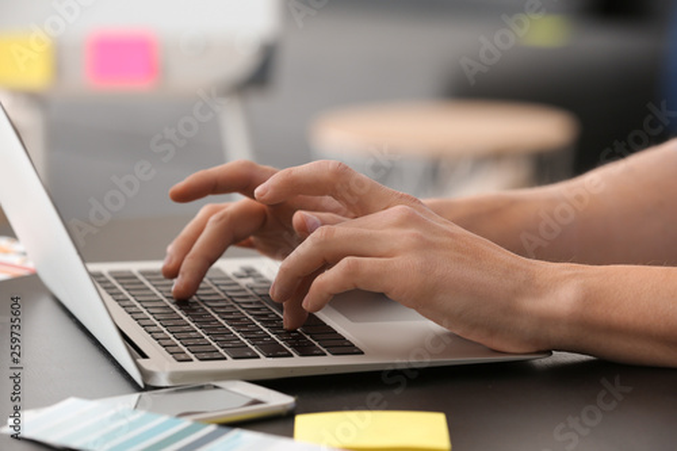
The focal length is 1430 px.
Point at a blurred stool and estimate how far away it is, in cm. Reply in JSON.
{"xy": [451, 144], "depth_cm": 201.8}
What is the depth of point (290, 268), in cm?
68.1
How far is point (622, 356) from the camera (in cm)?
67.4
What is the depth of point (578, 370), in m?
0.67
